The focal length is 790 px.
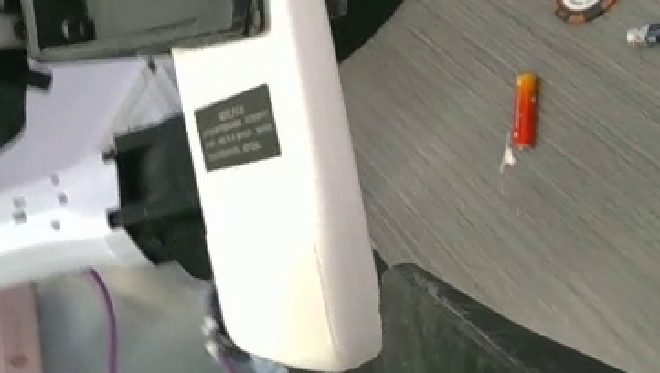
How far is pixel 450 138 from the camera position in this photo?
50.4cm

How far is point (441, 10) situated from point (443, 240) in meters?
0.155

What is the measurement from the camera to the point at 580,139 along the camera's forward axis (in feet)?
1.460

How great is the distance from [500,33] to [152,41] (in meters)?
0.345

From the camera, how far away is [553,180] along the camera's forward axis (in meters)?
0.450

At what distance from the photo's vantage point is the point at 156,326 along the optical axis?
66.6 centimetres

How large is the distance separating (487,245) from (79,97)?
1.582 feet

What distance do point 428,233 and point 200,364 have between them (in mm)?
227

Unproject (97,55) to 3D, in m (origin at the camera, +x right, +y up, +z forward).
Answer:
(-0.063, 0.035, 0.206)

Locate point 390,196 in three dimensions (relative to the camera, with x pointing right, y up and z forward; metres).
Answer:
(0.036, -0.007, 0.527)

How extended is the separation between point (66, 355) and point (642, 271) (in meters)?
0.556

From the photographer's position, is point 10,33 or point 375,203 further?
point 375,203

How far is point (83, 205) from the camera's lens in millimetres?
461

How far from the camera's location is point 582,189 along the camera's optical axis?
0.438 metres

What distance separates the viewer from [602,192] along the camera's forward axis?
0.430 metres

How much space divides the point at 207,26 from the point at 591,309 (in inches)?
11.85

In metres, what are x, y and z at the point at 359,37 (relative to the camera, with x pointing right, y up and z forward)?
(0.018, 0.106, 0.577)

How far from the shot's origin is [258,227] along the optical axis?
0.632 feet

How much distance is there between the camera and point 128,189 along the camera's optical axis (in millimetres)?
463
